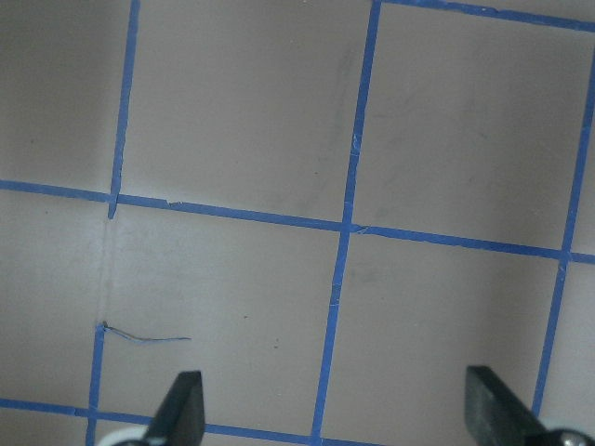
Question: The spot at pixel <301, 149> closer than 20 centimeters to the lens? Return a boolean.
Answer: false

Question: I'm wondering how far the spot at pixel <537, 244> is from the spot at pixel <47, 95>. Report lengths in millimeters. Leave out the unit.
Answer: 538

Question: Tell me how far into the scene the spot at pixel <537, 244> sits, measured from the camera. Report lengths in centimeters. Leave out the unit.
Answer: 46.2

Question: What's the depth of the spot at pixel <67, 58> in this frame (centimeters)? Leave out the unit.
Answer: 44.2

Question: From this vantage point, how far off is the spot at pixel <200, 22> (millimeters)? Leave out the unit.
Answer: 440

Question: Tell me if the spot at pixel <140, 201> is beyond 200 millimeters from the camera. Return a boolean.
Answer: true

